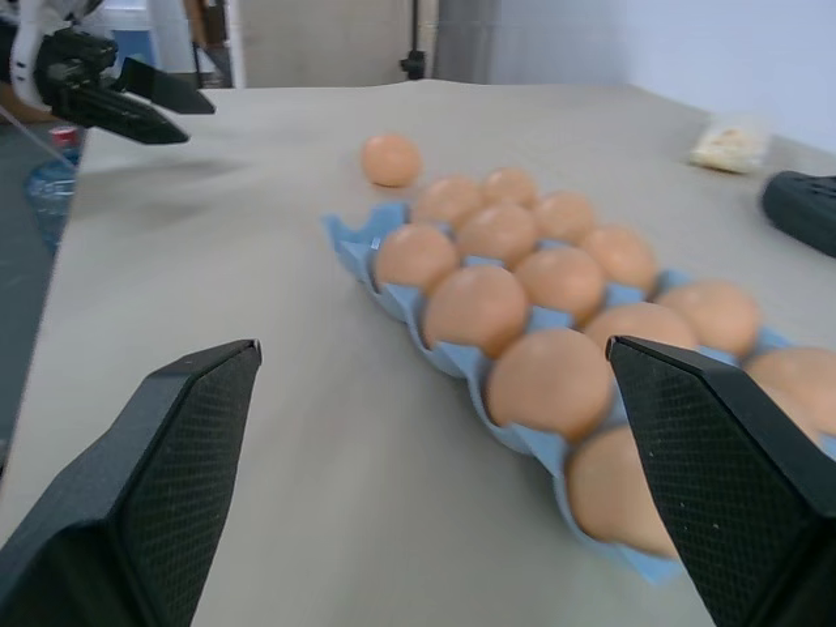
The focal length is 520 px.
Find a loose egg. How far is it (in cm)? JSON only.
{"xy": [389, 160], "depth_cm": 39.9}
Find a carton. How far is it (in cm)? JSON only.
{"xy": [400, 303], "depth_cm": 23.0}
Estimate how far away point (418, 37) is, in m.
0.95
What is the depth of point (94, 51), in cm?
34.3
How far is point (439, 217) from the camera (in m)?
0.30
